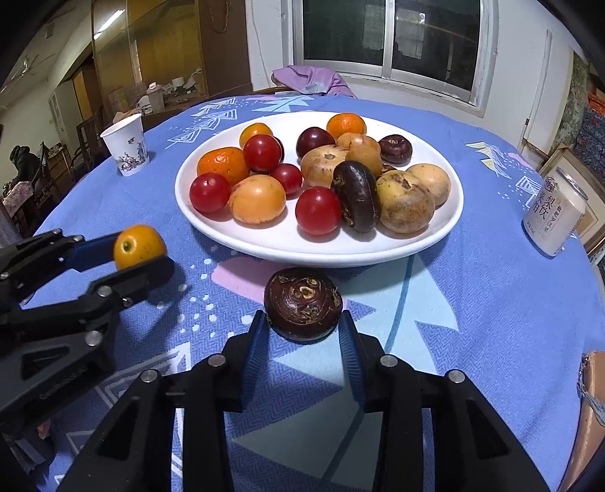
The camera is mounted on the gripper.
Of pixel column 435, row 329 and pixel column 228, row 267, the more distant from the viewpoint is pixel column 228, row 267.
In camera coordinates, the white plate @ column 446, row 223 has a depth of 12.8 cm.
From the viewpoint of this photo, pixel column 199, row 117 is 40.8 cm away.
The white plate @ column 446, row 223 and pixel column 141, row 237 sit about 18.3 cm from each other.
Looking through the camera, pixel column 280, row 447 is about 8.6 cm away.
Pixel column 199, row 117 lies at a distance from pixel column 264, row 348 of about 50.7 cm.
